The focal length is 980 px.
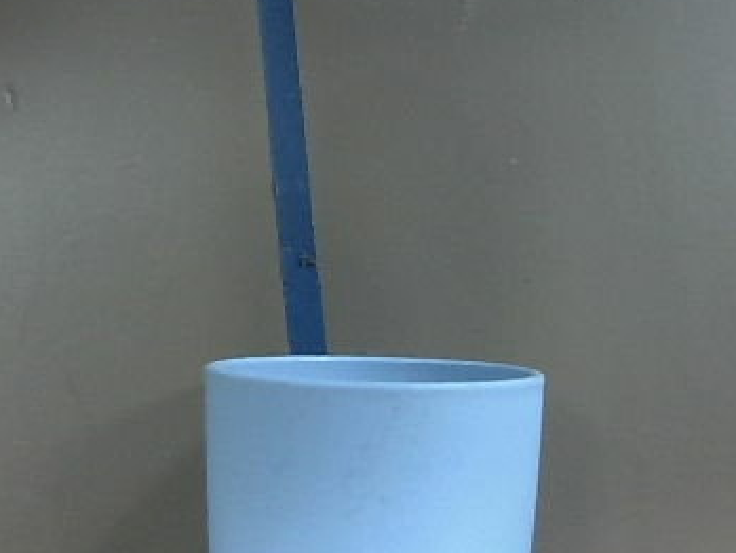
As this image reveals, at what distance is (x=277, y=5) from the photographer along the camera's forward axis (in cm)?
31.2

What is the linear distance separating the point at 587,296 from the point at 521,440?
3.48 inches

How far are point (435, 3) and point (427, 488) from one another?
16.7 centimetres

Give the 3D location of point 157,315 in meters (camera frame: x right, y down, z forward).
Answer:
(-0.064, 0.012, 0.299)

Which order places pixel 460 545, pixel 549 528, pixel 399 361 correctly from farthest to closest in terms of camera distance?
pixel 549 528 > pixel 399 361 > pixel 460 545

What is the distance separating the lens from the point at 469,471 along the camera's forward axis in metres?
0.226

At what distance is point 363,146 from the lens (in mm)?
310

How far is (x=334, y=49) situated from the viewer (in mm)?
312

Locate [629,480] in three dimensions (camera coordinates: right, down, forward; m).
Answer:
(0.083, 0.064, 0.310)

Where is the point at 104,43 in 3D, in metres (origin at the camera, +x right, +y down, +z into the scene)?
(-0.082, -0.073, 0.304)

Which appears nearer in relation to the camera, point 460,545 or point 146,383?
point 460,545

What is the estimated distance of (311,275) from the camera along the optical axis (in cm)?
30.5

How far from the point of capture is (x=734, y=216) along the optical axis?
12.67 inches

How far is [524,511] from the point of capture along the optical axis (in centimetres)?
24.4

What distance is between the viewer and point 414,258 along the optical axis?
30.9 cm

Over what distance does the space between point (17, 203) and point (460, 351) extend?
0.143m

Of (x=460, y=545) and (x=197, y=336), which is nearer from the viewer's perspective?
(x=460, y=545)

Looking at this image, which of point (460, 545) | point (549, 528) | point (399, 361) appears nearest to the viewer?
point (460, 545)

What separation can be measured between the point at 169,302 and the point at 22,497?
0.070 metres

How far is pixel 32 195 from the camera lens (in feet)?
0.978

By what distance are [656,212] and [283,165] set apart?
0.122 meters

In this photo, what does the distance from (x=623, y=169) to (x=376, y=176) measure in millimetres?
82
